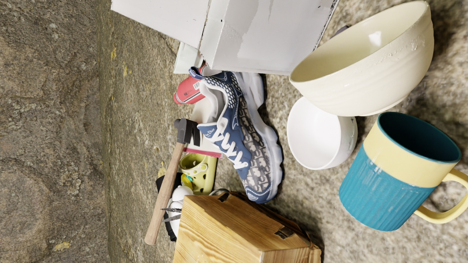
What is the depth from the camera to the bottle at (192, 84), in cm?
81.3
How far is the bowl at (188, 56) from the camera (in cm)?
82.2
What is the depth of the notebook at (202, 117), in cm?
77.2
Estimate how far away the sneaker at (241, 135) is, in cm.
60.8
